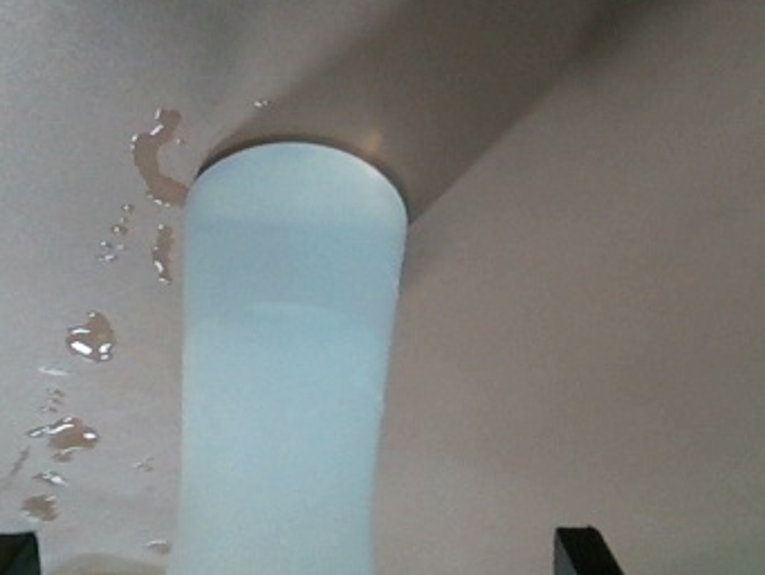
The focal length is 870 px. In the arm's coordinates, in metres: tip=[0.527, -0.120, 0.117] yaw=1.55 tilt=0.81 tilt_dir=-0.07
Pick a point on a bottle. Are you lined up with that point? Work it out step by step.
Bottle: pixel (281, 448)
Going straight down, the gripper lands at: (332, 78)
Error right in the image ≈ -0.008 m
Error up in the image ≈ -0.034 m
Image right, in the arm's axes = (cos(yaw), sin(yaw)) = (cos(1.55), sin(1.55)) = (0.021, 1.000)
Image up, in the arm's axes = (-sin(yaw), cos(yaw)) = (-1.000, 0.021)
Move = error right × image right + error up × image up = -0.008 × (0.021, 1.000) + (-0.034) × (-1.000, 0.021) = (0.034, -0.009) m
Goal = tip + move = (0.527, -0.120) + (0.034, -0.009) = (0.561, -0.129) m
Distance to move = √(0.034² + (-0.009)²) = 0.035 m
Lined up (within 0.02 m)? 0.035 ≥ 0.02, so no
